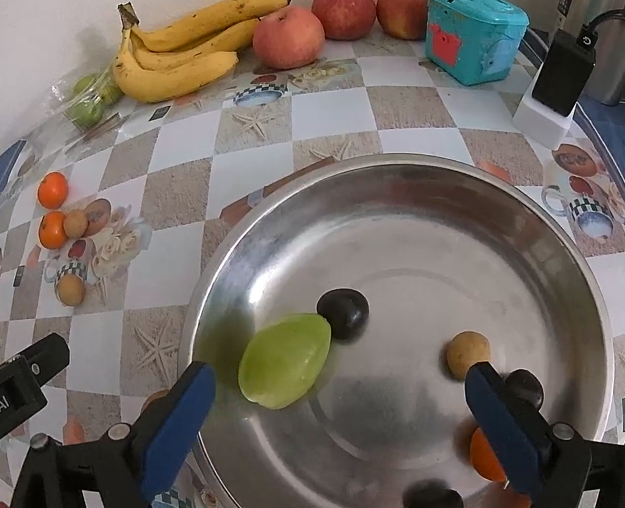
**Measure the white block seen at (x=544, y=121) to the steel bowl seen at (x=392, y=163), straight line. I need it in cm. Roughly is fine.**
Roughly 16 cm.

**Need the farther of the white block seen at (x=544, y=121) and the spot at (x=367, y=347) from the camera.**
I think the white block seen at (x=544, y=121).

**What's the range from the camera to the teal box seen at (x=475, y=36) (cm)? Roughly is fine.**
I'd estimate 20 cm.

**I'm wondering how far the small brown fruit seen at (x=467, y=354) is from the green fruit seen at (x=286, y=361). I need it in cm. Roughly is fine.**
Best guess: 9 cm.

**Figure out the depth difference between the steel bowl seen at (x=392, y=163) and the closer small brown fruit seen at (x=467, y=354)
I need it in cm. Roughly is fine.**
4 cm farther.

